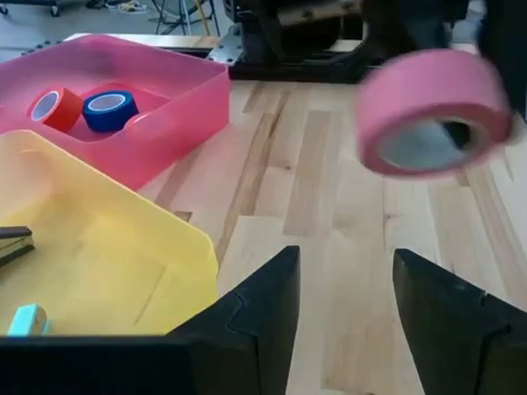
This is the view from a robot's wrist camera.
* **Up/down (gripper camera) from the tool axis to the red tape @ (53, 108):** up
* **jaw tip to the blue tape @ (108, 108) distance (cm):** 42
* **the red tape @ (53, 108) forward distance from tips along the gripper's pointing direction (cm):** 31
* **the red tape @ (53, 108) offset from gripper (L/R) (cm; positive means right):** -30
